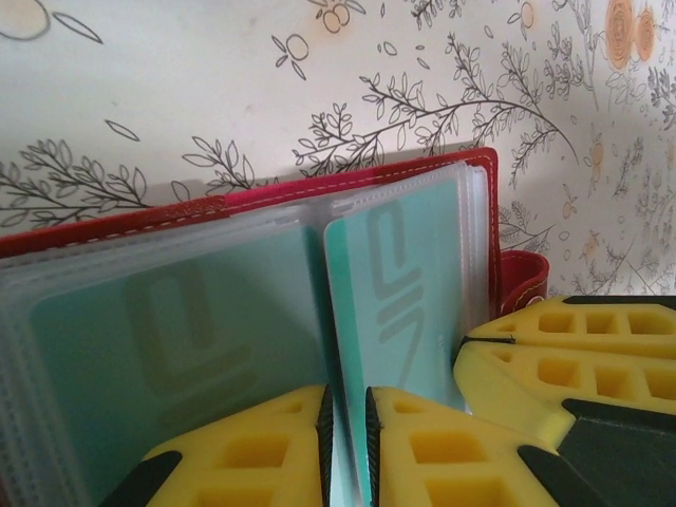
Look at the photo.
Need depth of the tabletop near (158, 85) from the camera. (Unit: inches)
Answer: 3.0 in
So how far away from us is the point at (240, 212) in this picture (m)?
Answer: 0.087 m
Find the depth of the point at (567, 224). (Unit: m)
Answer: 0.198 m
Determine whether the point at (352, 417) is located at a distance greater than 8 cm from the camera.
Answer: yep
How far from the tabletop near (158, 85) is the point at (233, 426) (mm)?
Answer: 64 mm
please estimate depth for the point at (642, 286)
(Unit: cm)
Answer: 29.3 cm
